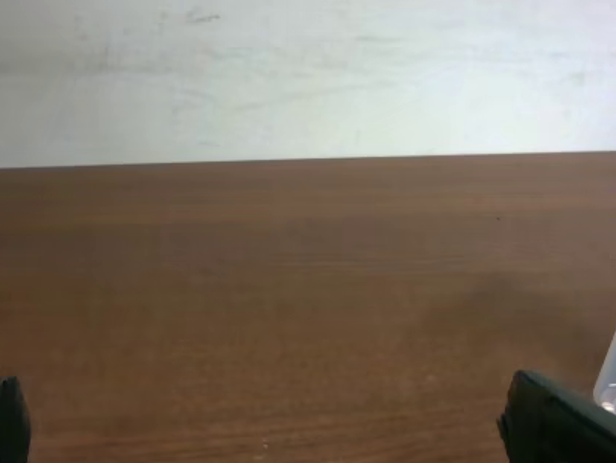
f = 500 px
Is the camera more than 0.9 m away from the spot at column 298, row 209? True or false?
False.
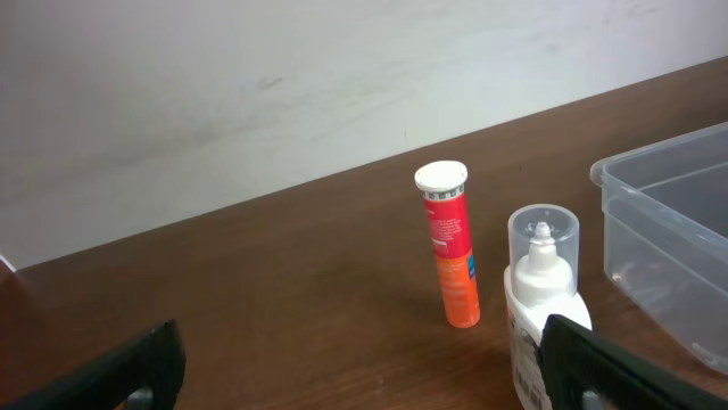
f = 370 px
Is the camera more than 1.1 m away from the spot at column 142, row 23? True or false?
False.
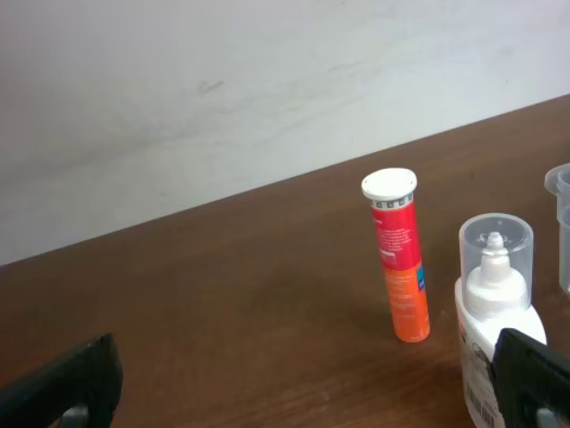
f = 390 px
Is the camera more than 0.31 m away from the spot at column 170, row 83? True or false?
True.
